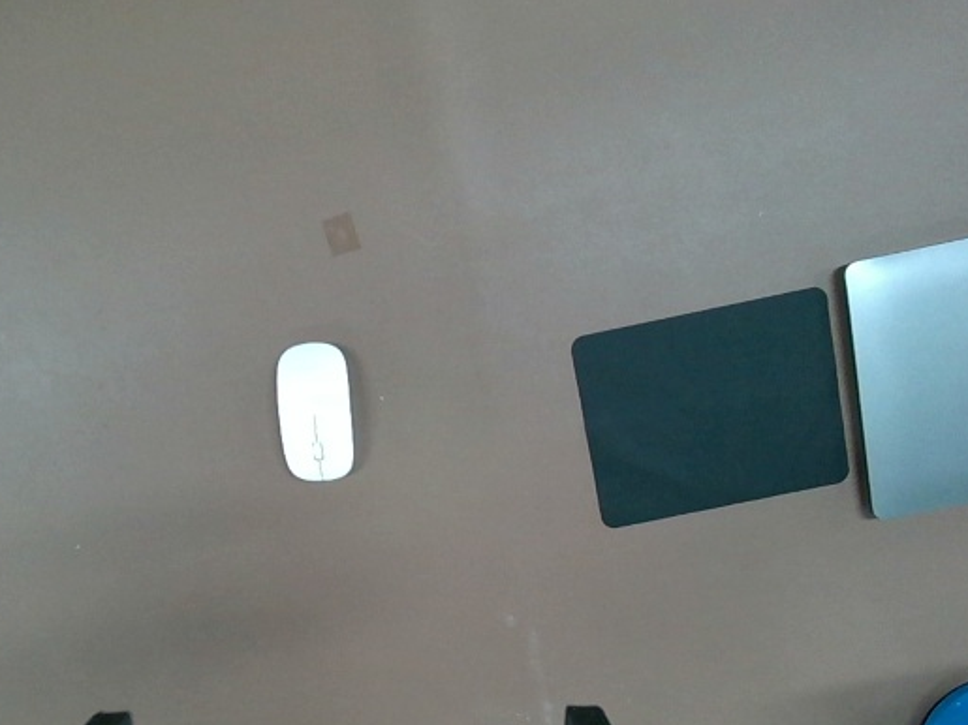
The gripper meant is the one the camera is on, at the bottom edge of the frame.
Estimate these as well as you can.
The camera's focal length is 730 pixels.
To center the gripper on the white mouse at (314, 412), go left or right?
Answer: left
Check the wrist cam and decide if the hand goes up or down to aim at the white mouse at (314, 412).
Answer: up
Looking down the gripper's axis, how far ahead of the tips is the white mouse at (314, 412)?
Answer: around 43.5 cm
